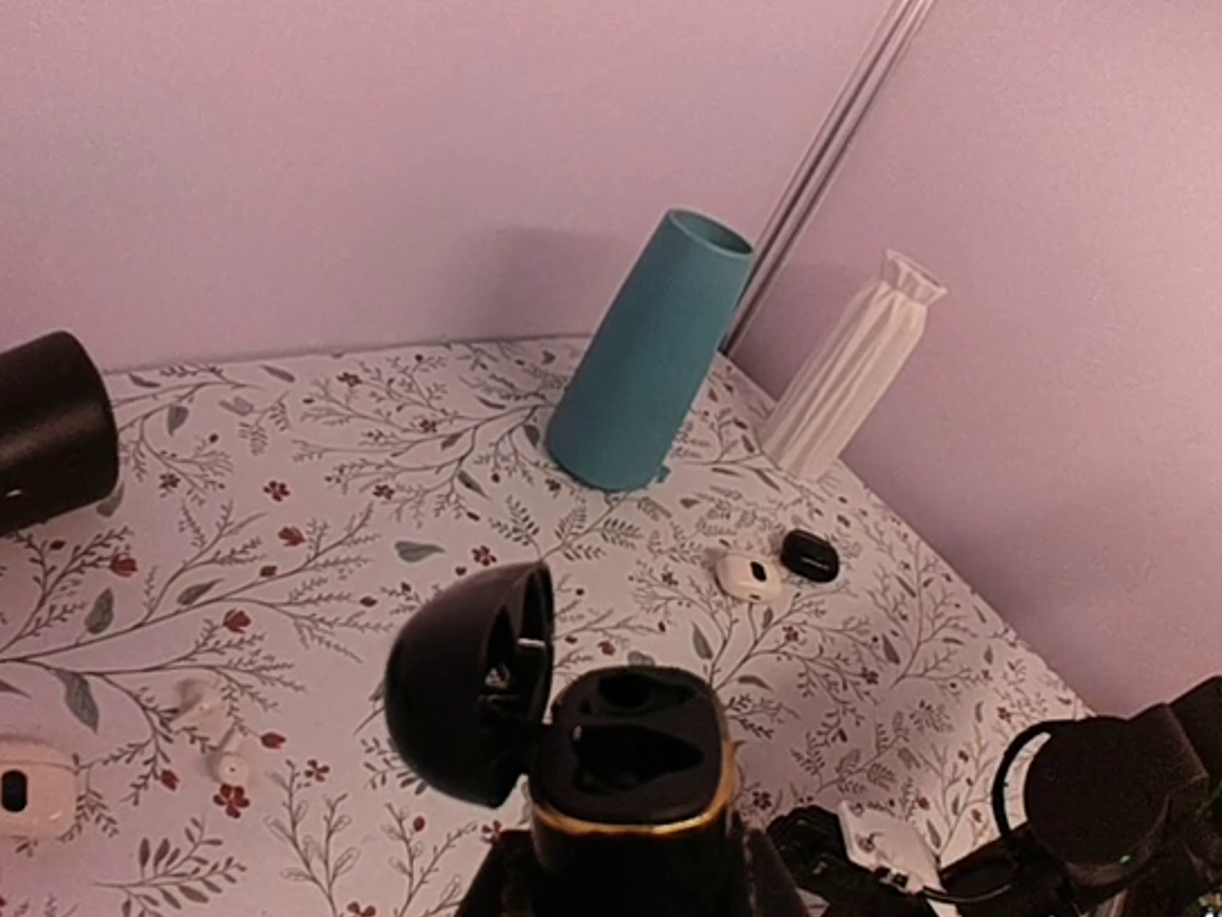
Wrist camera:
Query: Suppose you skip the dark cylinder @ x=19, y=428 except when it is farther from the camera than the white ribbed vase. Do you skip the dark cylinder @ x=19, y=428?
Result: yes
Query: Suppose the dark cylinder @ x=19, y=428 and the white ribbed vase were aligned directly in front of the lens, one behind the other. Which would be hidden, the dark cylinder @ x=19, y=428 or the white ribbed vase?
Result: the white ribbed vase
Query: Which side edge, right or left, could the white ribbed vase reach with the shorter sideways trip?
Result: right
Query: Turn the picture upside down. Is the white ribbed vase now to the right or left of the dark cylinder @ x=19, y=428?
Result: left
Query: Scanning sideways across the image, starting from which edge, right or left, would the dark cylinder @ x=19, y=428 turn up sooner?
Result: left
